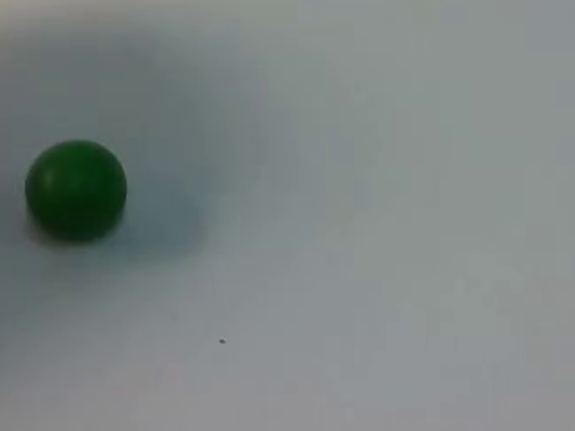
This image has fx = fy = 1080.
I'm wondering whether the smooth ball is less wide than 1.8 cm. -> no
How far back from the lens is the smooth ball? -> 47.7 cm
